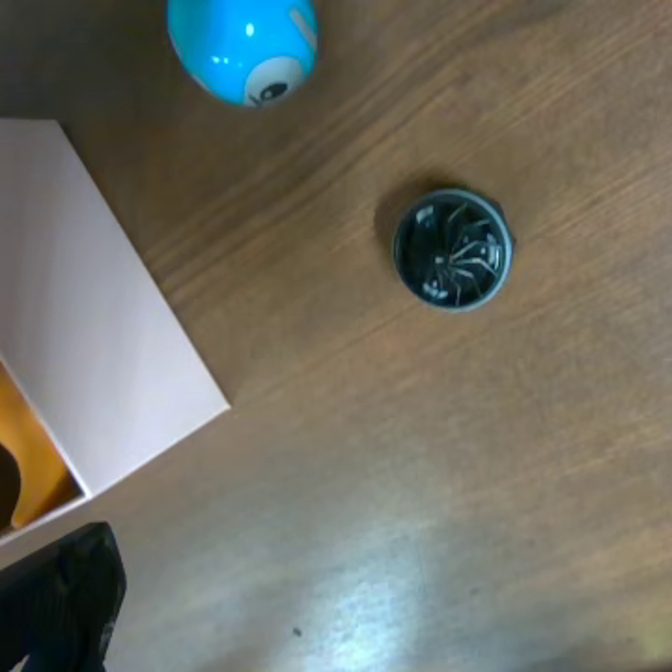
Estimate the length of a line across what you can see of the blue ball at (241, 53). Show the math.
Actual size: about 5.5 cm
Edge pixels: (178, 53), (316, 53)
Size in the image = 316 - 178 = 138 px
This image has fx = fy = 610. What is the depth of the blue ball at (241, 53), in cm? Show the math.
Depth = focal length * actual size / size in the image = 610 * 5.5 / 138 = 24.3 cm
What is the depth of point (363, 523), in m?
0.348
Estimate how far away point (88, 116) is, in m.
0.328
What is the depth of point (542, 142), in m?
0.257
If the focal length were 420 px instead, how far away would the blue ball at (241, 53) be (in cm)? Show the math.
Depth = focal length * actual size / size in the image = 420 * 5.5 / 138 = 16.7 cm
